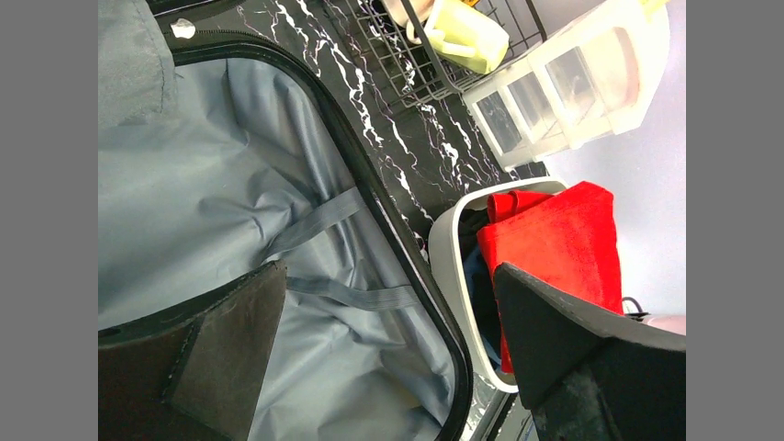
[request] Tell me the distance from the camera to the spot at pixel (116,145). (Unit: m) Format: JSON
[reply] {"estimate_m": 0.283}
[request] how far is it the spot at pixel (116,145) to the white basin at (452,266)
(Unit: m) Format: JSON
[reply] {"estimate_m": 0.361}
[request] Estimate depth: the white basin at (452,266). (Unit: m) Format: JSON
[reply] {"estimate_m": 0.454}
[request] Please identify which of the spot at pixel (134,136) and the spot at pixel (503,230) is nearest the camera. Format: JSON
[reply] {"estimate": "spot at pixel (134,136)"}
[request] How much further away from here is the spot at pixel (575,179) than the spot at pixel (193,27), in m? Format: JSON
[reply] {"estimate_m": 0.584}
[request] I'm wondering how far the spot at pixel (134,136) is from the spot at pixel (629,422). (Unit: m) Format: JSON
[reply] {"estimate_m": 0.353}
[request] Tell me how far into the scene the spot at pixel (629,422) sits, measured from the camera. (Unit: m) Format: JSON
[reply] {"estimate_m": 0.067}
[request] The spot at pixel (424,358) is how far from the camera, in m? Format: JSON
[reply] {"estimate_m": 0.384}
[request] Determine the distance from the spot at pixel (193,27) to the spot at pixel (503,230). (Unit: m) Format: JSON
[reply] {"estimate_m": 0.355}
